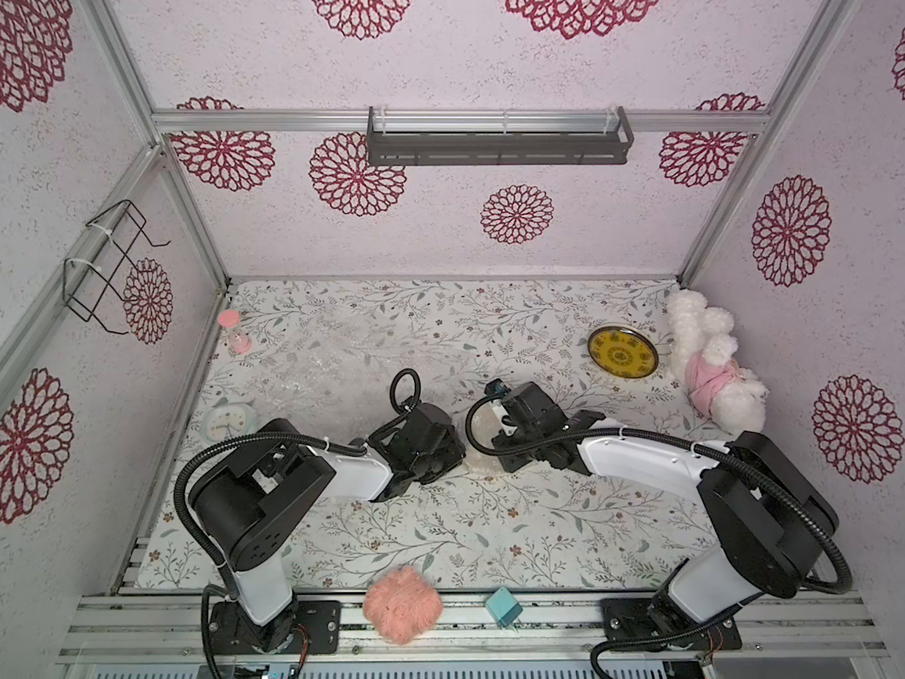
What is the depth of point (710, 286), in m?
1.203
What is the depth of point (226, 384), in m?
1.047
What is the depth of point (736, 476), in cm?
46.3
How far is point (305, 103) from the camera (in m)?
0.934
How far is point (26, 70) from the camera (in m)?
0.674
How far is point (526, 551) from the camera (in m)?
0.831
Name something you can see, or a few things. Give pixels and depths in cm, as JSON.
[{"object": "white plush poodle pink shirt", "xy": [705, 346], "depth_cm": 93.8}, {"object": "small pink cup", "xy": [241, 343], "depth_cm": 108.3}, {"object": "pink fluffy ball", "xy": [403, 605], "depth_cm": 72.3}, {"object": "teal small cube", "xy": [503, 606], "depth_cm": 76.0}]
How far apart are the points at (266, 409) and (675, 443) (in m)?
0.733
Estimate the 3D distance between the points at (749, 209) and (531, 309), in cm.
50.5
